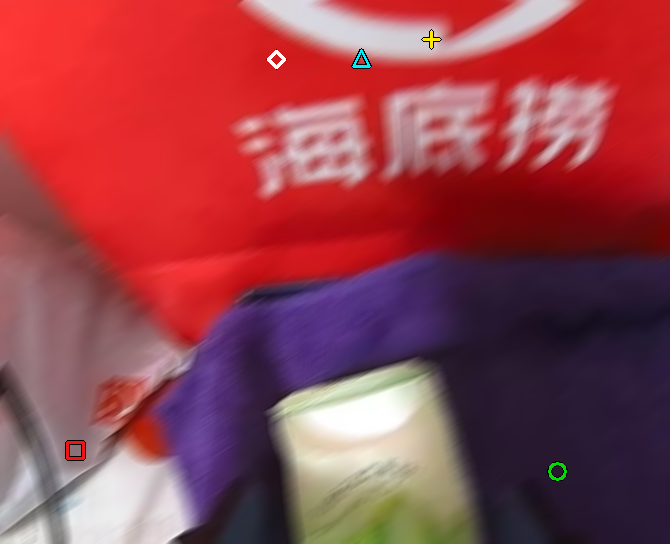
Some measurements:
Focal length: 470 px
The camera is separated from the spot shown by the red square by 15 cm.
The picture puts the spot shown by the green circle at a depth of 13 cm.
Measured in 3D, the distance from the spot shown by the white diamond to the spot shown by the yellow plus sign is 3 cm.
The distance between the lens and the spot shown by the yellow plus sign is 9 cm.
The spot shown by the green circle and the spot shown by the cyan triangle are 14 cm apart.
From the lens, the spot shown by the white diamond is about 10 cm away.
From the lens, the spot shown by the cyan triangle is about 10 cm away.
